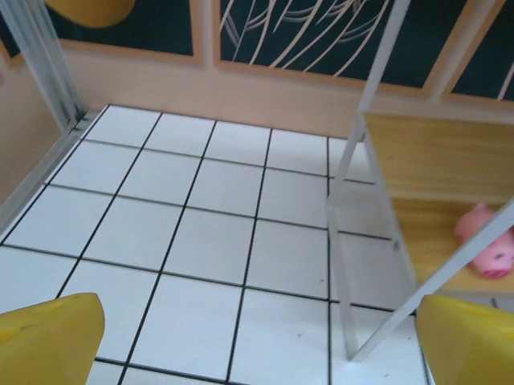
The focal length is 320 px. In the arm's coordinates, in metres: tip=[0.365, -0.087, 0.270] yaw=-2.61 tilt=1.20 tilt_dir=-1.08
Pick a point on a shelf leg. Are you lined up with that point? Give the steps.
Shelf leg: pixel (502, 222)
Going straight down, the gripper lands: below the picture
Error right in the picture ≈ 0.121 m
Error up in the picture ≈ 0.055 m
Picture right, in the arm's axes = (cos(yaw), sin(yaw)) = (cos(-2.61), sin(-2.61)) = (-0.862, -0.507)
Picture up, in the arm's axes = (-sin(yaw), cos(yaw)) = (0.507, -0.862)
Move = error right × picture right + error up × picture up = 0.121 × (-0.862, -0.507) + 0.055 × (0.507, -0.862) = (-0.076, -0.109) m
Goal = tip + move = (0.365, -0.087) + (-0.076, -0.109) = (0.289, -0.196) m
Length of the move = √((-0.076)² + (-0.109)²) = 0.133 m
Lined up (within 0.02 m)? 0.133 ≥ 0.02, so no
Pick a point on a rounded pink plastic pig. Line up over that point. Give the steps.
Rounded pink plastic pig: pixel (493, 262)
Going straight down, the gripper lands: below the picture
Error right in the picture ≈ 0.161 m
Error up in the picture ≈ 0.067 m
Picture right, in the arm's axes = (cos(yaw), sin(yaw)) = (cos(-2.61), sin(-2.61)) = (-0.862, -0.507)
Picture up, in the arm's axes = (-sin(yaw), cos(yaw)) = (0.507, -0.862)
Move = error right × picture right + error up × picture up = 0.161 × (-0.862, -0.507) + 0.067 × (0.507, -0.862) = (-0.105, -0.139) m
Goal = tip + move = (0.365, -0.087) + (-0.105, -0.139) = (0.260, -0.226) m
Length of the move = √((-0.105)² + (-0.139)²) = 0.174 m
Lined up before the move (within 0.02 m)? 0.174 ≥ 0.02, so no
